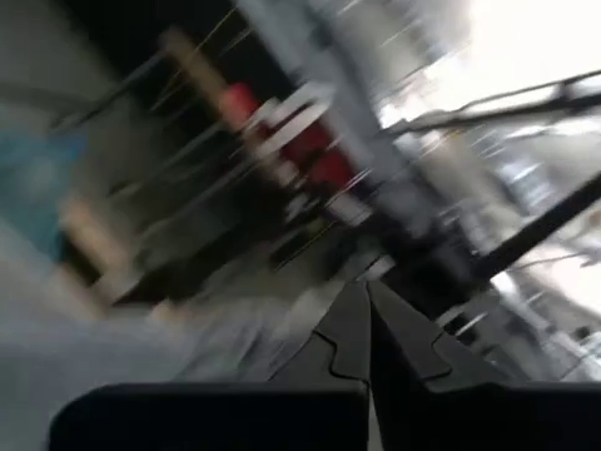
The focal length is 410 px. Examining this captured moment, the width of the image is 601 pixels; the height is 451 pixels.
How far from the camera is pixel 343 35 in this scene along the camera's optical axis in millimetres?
4192

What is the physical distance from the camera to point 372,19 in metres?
4.136

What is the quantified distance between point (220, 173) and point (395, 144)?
6.834ft

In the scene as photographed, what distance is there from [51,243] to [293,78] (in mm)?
3957

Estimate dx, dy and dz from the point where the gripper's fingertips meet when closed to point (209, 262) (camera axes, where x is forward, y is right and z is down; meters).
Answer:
(0.666, -0.187, 0.049)

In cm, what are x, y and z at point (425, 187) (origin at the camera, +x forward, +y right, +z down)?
(444.8, 139.8, -42.8)

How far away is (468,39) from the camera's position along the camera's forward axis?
133.11 inches

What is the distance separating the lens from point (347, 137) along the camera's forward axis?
172.49 inches

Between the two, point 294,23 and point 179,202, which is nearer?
point 179,202

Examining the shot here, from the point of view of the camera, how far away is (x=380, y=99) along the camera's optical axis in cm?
427.9

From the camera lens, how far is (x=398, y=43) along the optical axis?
4.148 m

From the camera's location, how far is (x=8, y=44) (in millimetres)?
3038

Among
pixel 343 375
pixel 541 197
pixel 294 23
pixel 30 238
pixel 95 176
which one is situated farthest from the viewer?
pixel 294 23

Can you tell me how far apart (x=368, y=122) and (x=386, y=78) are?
1.594ft

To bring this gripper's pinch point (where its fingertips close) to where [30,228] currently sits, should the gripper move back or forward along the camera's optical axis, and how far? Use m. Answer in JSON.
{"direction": "forward", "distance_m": 0.543}

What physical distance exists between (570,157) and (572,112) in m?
1.611

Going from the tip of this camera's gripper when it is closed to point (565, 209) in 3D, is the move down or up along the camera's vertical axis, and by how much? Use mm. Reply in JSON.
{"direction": "up", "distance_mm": 51}

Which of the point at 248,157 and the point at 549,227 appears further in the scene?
the point at 248,157

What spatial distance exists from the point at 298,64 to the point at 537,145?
2.466m

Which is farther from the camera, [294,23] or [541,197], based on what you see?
[294,23]

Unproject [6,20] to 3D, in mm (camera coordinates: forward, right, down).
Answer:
(3297, -2253, -1578)

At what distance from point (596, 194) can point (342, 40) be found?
3935mm

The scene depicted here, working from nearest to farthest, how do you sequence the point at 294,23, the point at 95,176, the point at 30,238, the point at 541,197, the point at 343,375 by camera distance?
the point at 343,375 < the point at 30,238 < the point at 95,176 < the point at 541,197 < the point at 294,23

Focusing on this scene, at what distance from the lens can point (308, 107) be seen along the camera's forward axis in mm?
2853

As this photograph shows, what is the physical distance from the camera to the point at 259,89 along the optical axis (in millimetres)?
4275

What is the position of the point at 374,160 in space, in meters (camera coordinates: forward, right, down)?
(4.437, 0.828, -0.712)

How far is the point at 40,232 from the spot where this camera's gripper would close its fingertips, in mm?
696
